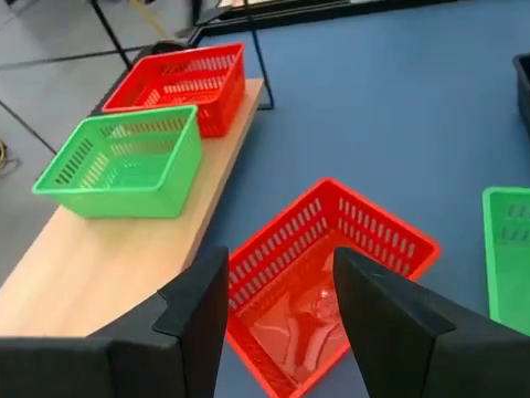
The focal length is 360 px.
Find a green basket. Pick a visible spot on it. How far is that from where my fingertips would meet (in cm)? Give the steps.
Where the fingertips would meet: at (280, 264), depth ≈ 11.0 cm
Green basket: at (124, 167), depth ≈ 43.2 cm
Forward = object depth - fingertip depth = 43.2 - 11.0 = 32.2 cm
Right of the fingertips ≈ -16.0 cm
Down from the fingertips ≈ -6.1 cm
Straight-line distance = sqrt(forward^2 + right^2 + down^2) = sqrt(32.2^2 + (-16.0)^2 + (-6.1)^2) = 36.5 cm
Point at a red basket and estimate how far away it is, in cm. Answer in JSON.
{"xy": [287, 338], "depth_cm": 29.2}
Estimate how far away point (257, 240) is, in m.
0.297
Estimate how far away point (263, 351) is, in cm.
28.9
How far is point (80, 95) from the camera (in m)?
2.972
